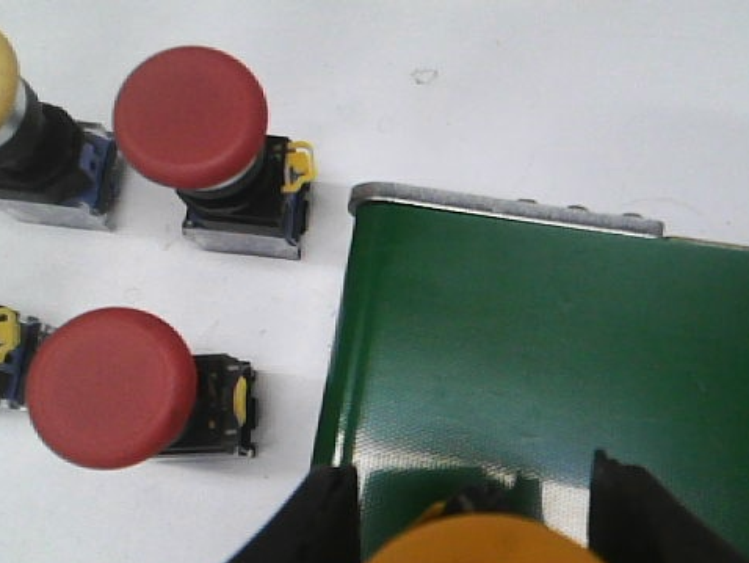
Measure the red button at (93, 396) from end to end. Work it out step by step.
True size ~ 3.8 cm
Endpoints: (34, 426), (187, 350)
Size in the image = sqrt((187 - 34)**2 + (426 - 350)**2) = 171 px
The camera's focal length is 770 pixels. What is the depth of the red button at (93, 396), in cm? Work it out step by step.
Depth = focal length * true size / size in the image = 770 * 3.8 / 171 = 17.1 cm
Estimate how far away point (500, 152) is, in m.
0.275
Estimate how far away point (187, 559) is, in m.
0.243
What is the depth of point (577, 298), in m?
0.193
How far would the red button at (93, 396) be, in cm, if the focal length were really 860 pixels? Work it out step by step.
Depth = focal length * true size / size in the image = 860 * 3.8 / 171 = 19.1 cm
